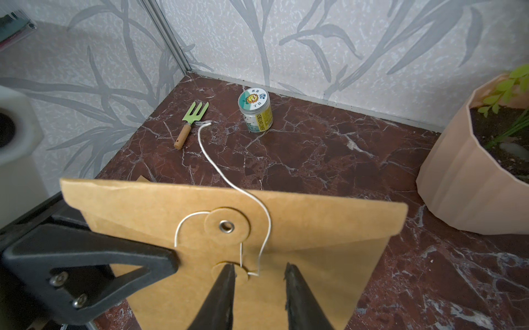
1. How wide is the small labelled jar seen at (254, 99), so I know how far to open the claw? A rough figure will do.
about 8 centimeters
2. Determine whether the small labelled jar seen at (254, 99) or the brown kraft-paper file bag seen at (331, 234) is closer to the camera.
the brown kraft-paper file bag
